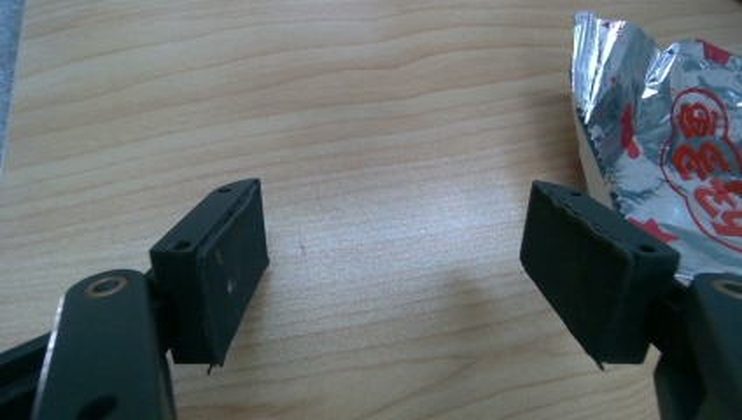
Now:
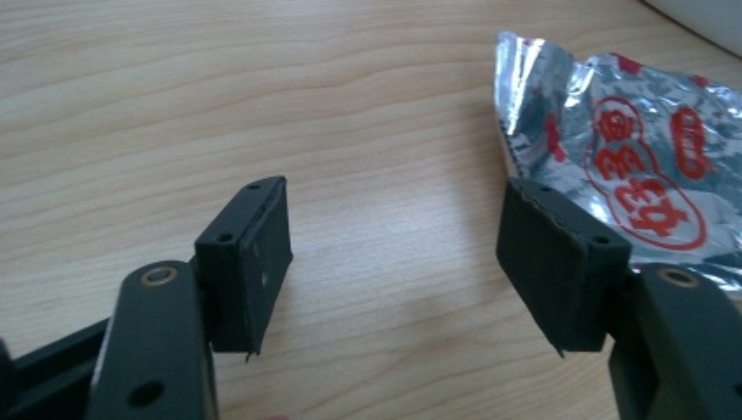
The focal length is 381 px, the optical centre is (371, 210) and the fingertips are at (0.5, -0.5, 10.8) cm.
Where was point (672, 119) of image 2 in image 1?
out of view
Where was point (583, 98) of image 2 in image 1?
[661, 89]
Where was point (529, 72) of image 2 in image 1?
[607, 58]
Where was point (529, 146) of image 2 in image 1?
[603, 139]
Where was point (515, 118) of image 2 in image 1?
[591, 107]
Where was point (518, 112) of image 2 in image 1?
[594, 102]
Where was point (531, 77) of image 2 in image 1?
[609, 63]
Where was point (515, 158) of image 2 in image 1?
[596, 151]
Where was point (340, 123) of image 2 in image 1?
[396, 107]
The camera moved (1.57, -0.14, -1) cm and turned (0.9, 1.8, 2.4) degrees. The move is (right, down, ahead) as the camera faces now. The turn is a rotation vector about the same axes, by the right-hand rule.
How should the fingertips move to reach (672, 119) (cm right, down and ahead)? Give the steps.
Match in image 1: out of view, so can't triangulate
Depth ≈ 15.8 cm
Right of the camera ≈ 12.7 cm
Down from the camera ≈ -3.8 cm
From the fingertips = (right, down, depth) - fingertips = (12.7, -3.8, 15.8) - (0.5, -0.5, 10.8) = (12.2, -3.3, 5.0) cm
Between the fingers? no
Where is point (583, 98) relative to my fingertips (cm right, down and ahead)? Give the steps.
Match in image 1: (661, 89)
Lens distortion: small
With the camera's turn undone = (661, 89) rotated by (-0.9, -1.8, -2.4) degrees = (636, 87)
Disparity in x = 636 - 583 = 53 px
Pixels from centre = 636 - 371 = 265 px
Depth = (focal length × move right - pixels from centre × move ahead) / disparity = (381 × 1.57 - 265 × (-1)) / 53 = (598.17 - (-265)) / 53 = 863.17 / 53 = 16.3 cm
Right of the camera = (x - centre x) × depth / focal length = (583 - 371) × 16.3 / 381 = 9.1 cm
Down from the camera = (y - centre y) × depth / focal length = (98 - 210) × 16.3 / 381 = -4.8 cm
From the fingertips = (right, down, depth) - fingertips = (9.1, -4.8, 16.3) - (0.5, -0.5, 10.8) = (8.6, -4.3, 5.5) cm
Between the fingers? no
